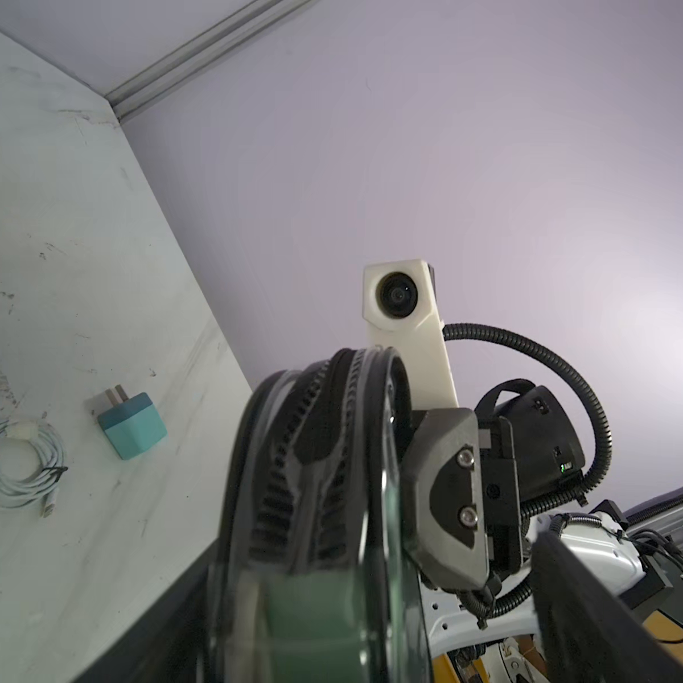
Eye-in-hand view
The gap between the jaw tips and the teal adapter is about 347 mm.
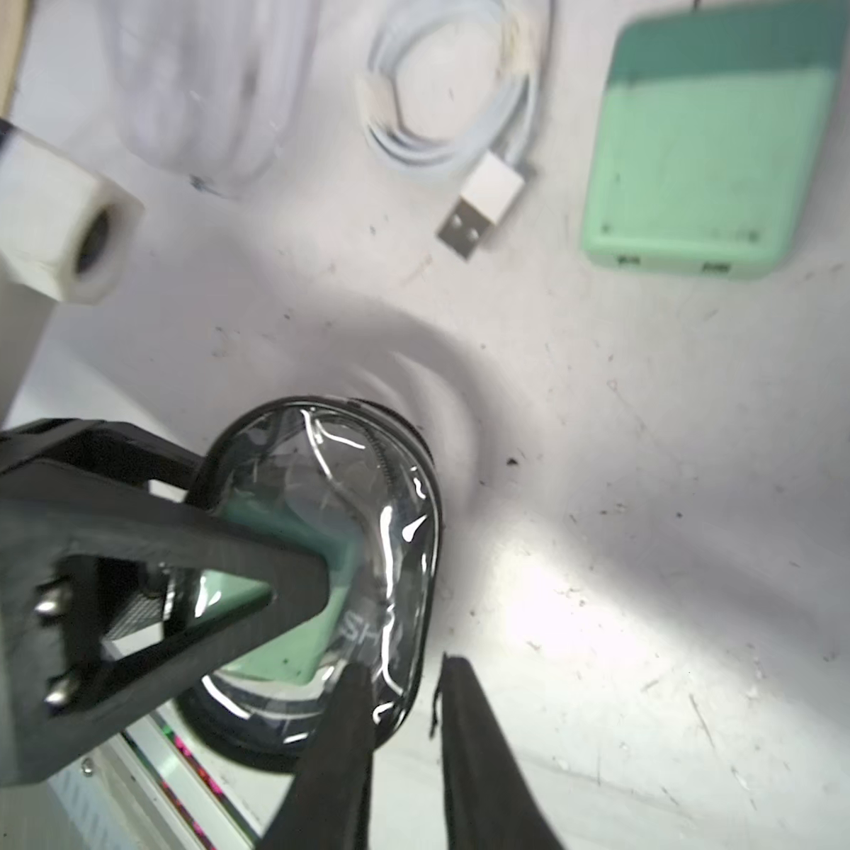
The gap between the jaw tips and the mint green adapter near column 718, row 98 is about 125 mm.
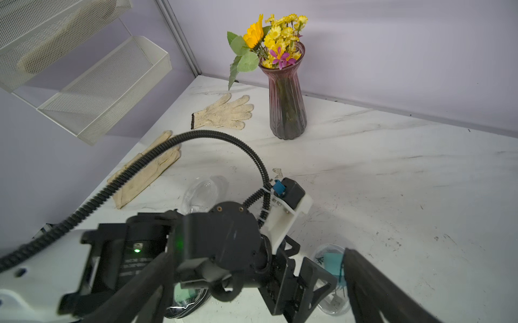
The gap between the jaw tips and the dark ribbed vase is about 409 mm.
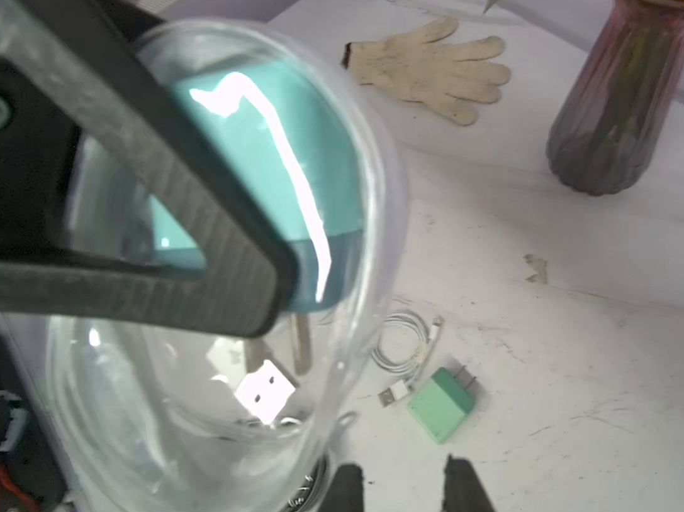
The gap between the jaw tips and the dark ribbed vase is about 388 mm.
